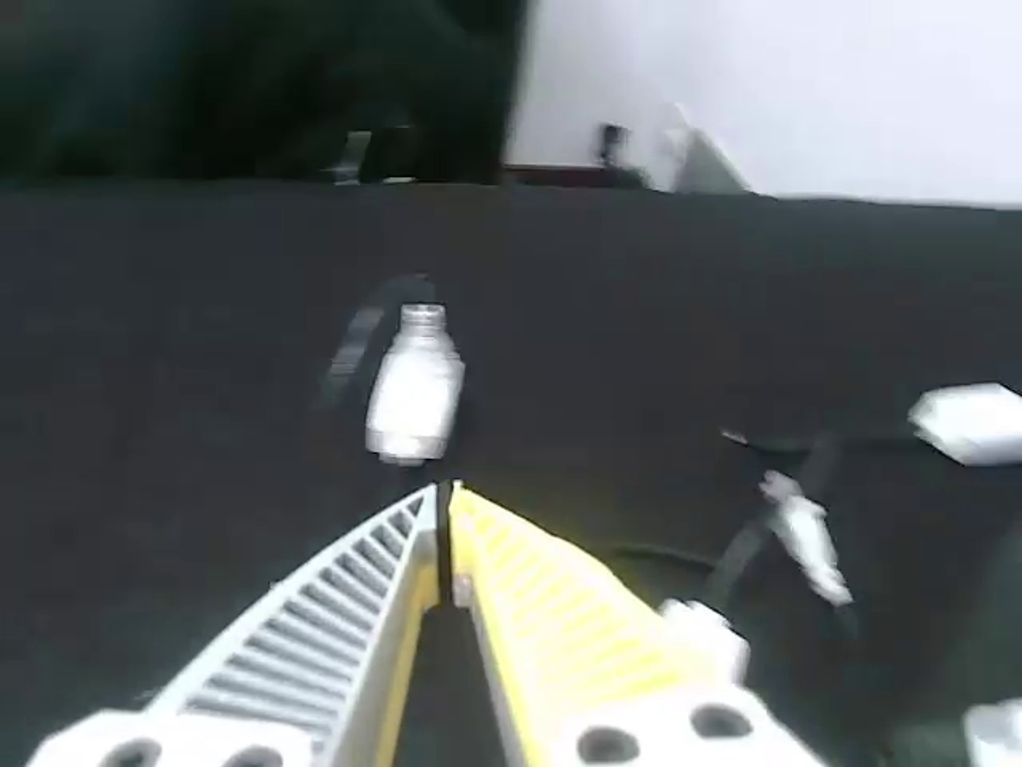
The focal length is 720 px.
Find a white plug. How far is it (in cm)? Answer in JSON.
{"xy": [412, 403], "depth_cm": 31.2}
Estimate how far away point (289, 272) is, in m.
0.395
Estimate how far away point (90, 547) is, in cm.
27.1
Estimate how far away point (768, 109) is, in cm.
107.3
